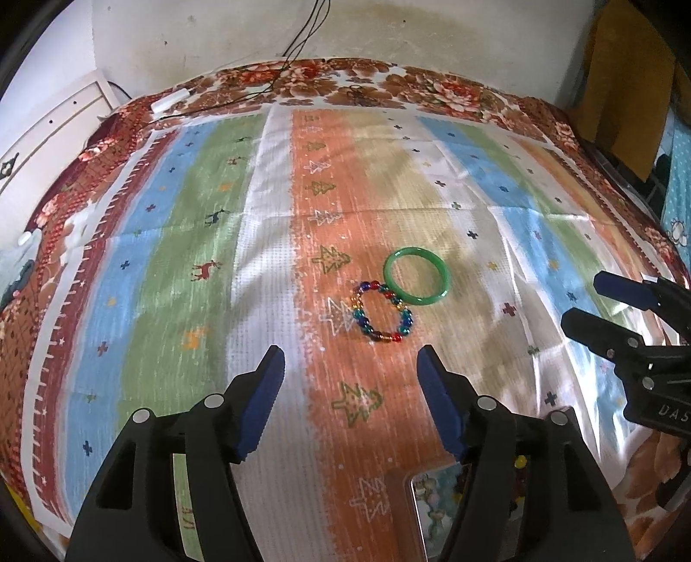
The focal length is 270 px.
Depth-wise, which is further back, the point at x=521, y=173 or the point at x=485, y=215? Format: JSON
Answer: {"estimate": "point at x=521, y=173"}
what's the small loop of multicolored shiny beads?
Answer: A beaded bracelet
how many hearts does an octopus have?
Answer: An octopus has three hearts.
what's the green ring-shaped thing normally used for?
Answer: It looks like a bangle, which is worn around the wrist as jewelry.
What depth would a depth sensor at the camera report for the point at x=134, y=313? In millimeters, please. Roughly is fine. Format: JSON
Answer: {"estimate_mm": 217}
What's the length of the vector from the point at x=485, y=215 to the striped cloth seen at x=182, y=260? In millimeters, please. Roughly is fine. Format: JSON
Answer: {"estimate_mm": 415}
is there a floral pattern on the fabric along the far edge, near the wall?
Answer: Yes, there is
